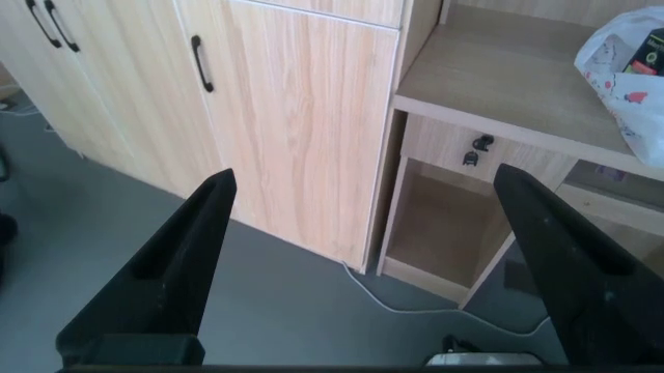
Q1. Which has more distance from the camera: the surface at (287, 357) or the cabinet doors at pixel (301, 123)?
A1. The surface at (287, 357).

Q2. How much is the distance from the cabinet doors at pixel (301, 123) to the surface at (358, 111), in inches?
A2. 5.4 inches.

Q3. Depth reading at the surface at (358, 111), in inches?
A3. 25.4 inches.

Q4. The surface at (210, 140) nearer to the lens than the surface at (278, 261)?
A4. Yep.

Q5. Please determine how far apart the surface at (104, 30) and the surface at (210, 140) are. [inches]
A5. 12.8 inches.

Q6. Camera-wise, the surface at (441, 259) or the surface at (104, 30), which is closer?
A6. The surface at (104, 30).

